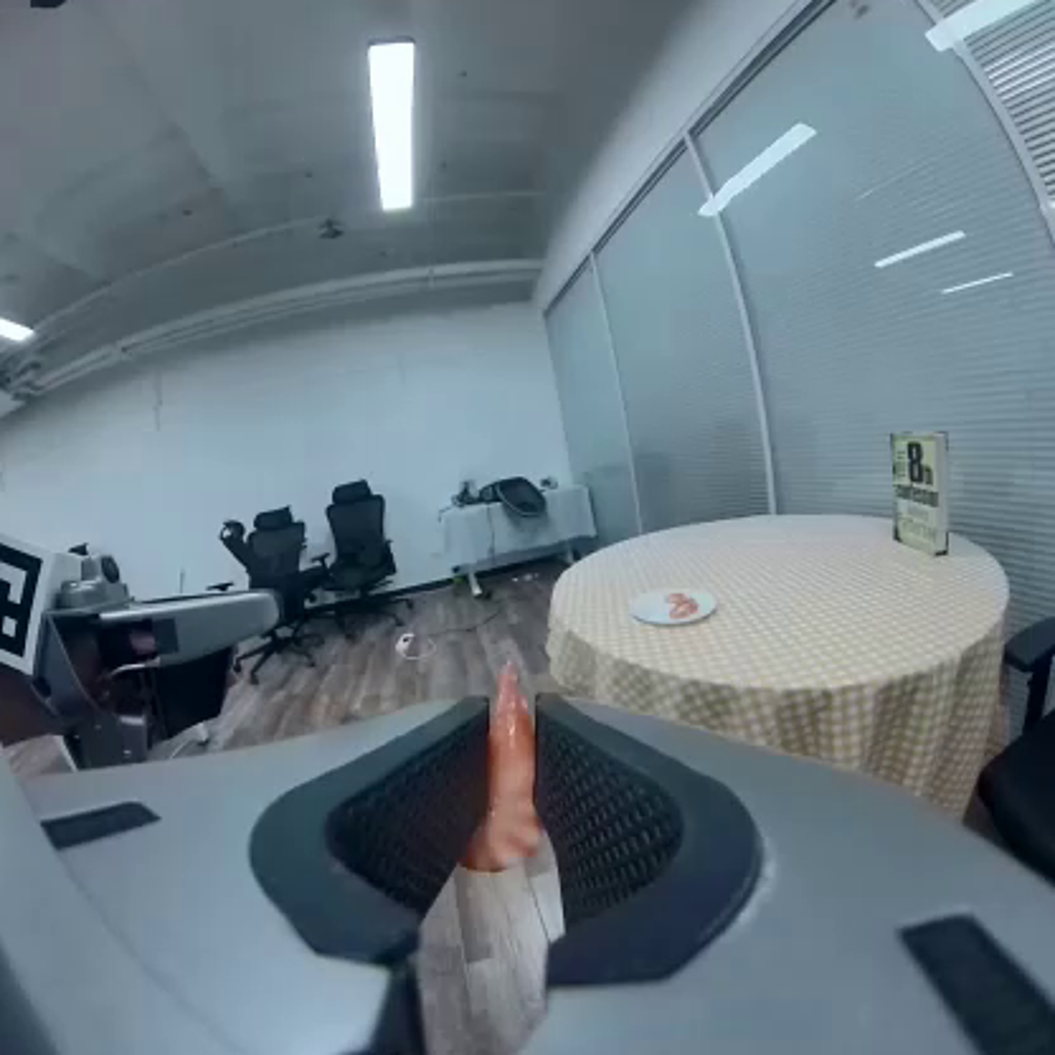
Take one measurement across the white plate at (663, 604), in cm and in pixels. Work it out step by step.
Actual span ≈ 15.5 cm
Edge pixels: (630, 607), (716, 607)
Apparent span = 716 − 630 = 86 px
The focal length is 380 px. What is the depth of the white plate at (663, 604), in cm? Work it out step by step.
Distance = focal length × actual span / apparent span = 380 × 15.5 / 86 = 68.5 cm
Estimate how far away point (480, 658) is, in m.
2.08
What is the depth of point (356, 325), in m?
3.23
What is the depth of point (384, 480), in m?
3.31
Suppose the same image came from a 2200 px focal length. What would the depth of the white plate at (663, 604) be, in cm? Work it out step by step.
Distance = focal length × actual span / apparent span = 2200 × 15.5 / 86 = 396.5 cm
